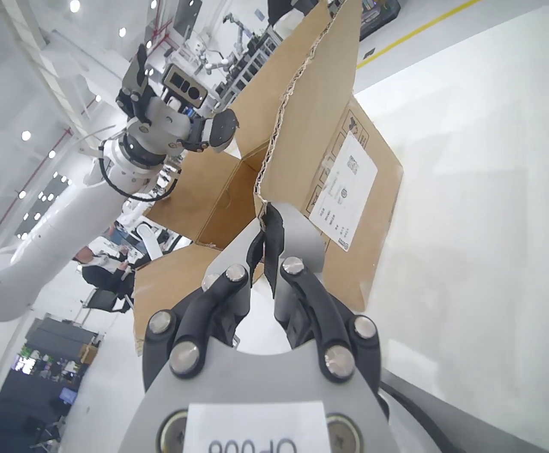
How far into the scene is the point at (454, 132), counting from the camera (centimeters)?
About 27.9 cm from the camera.
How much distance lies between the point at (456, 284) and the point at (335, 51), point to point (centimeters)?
I'd say 25.2 cm.
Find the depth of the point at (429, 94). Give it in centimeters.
The camera is 34.9 cm from the point at (429, 94).
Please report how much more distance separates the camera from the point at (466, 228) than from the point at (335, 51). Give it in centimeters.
Just about 6.9 cm.
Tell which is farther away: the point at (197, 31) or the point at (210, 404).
The point at (197, 31) is the farther one.
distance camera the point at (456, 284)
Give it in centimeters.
20.2 cm, roughly.
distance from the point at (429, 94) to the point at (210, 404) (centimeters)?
Somewhere around 52.6 cm.
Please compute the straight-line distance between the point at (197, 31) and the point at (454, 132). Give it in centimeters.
Roughly 695.7 cm.
